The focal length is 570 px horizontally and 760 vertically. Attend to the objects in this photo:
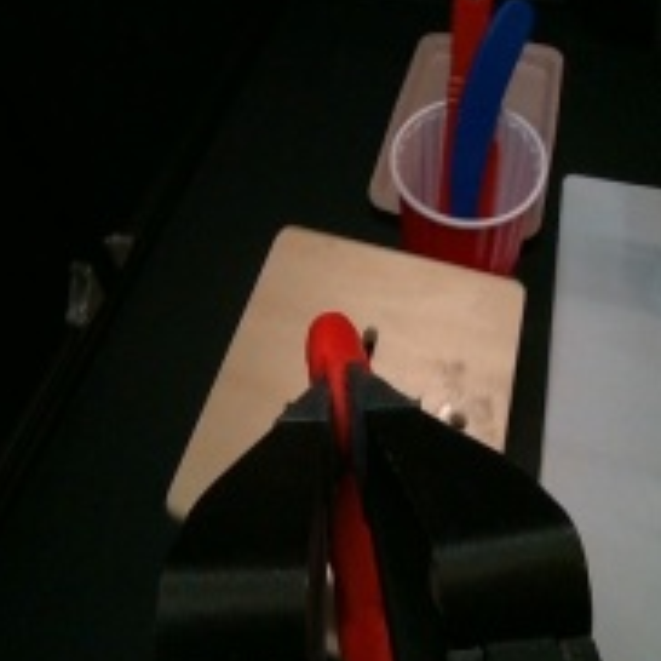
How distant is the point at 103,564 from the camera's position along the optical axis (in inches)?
15.18

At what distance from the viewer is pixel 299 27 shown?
0.684 metres

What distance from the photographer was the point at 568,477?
0.369 m

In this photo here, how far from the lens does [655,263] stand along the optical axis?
43.9 cm

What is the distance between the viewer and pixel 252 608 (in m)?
0.071

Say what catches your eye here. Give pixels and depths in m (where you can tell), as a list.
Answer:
- ring (339, 419)
- toy knives (488, 38): 0.337 m
- wooden box (295, 383)

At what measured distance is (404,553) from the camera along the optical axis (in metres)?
0.090

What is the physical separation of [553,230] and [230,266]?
0.278 m

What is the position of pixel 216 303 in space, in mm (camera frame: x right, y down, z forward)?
(-98, -18, 486)

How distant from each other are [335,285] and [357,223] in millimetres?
177

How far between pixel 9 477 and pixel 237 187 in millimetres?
275

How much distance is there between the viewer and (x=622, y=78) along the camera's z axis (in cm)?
55.9

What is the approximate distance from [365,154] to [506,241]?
0.228 metres

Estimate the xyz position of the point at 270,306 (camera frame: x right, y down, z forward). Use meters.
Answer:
(-0.036, -0.011, 0.340)

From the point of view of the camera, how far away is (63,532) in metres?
0.402

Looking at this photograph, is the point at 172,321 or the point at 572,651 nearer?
the point at 572,651

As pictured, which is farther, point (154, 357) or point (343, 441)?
point (154, 357)
